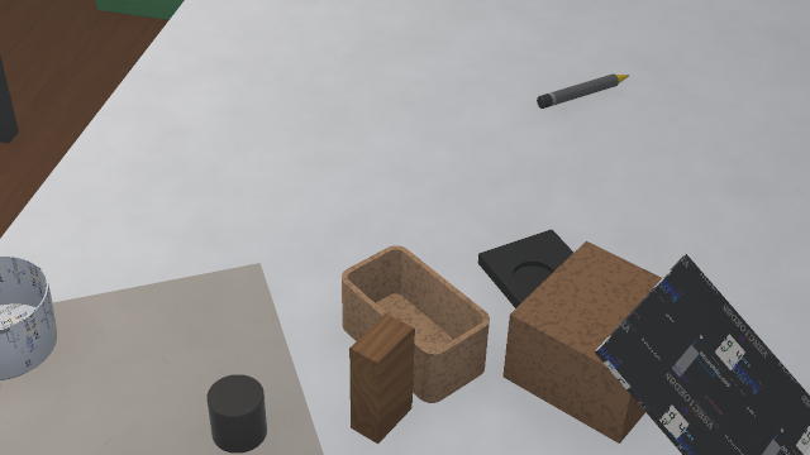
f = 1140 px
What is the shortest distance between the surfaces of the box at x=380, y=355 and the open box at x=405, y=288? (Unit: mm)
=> 11
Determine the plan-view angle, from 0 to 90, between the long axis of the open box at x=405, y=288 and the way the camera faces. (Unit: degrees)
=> 41
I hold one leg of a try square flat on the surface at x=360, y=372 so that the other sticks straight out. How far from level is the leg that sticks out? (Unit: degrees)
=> 0
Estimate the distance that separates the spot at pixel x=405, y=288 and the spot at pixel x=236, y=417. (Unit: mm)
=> 200
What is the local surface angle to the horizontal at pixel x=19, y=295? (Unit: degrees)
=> 86
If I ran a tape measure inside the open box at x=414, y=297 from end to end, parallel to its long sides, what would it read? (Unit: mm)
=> 105
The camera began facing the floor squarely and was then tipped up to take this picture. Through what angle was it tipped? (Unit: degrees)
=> 50
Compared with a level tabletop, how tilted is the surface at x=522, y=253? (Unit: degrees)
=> 0
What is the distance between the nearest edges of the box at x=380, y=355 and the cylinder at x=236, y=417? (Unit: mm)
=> 61
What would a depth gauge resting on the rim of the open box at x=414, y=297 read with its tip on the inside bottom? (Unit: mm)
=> 49
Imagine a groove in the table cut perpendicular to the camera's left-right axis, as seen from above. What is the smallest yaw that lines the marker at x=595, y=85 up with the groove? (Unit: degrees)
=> 60
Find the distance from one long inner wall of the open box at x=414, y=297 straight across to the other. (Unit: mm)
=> 54
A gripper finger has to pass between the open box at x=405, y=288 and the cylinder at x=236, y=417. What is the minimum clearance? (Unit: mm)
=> 103
